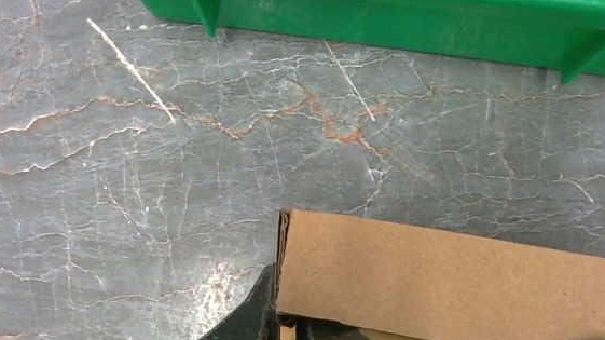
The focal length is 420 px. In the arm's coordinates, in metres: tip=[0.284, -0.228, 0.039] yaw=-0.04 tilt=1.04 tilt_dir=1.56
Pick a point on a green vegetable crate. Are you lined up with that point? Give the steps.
Green vegetable crate: pixel (562, 17)
Spot straight below the gripper: (287, 279)
Offset right in the picture: about 0.087 m
Offset up in the picture: about 0.078 m
Picture right, in the arm's axes = (cos(yaw), sin(yaw)) = (cos(-0.04), sin(-0.04)) = (0.999, -0.040)
Picture up, in the arm's axes = (-sin(yaw), cos(yaw)) = (0.040, 0.999)
Move = offset right * picture right + offset up * picture up = 0.087 * (0.999, -0.040) + 0.078 * (0.040, 0.999) = (0.090, 0.074) m
New position = tip + move = (0.284, -0.228) + (0.090, 0.074) = (0.374, -0.154) m
Distance to move = sqrt(0.090^2 + 0.074^2) = 0.117 m
Lined up (within 0.02 m)? 0.117 >= 0.02, so no
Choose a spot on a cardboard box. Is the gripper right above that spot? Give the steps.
Cardboard box: pixel (432, 294)
Spot straight below the gripper: (287, 279)
Offset right in the picture: about 0.035 m
Offset up in the picture: about -0.006 m
Picture right, in the arm's axes = (cos(yaw), sin(yaw)) = (cos(-0.04), sin(-0.04)) = (0.999, -0.040)
Picture up, in the arm's axes = (-sin(yaw), cos(yaw)) = (0.040, 0.999)
Move = offset right * picture right + offset up * picture up = 0.035 * (0.999, -0.040) + (-0.006) * (0.040, 0.999) = (0.035, -0.007) m
New position = tip + move = (0.284, -0.228) + (0.035, -0.007) = (0.319, -0.235) m
Distance to move = sqrt(0.035^2 + (-0.007)^2) = 0.036 m
Lined up (within 0.02 m)? 0.036 >= 0.02, so no
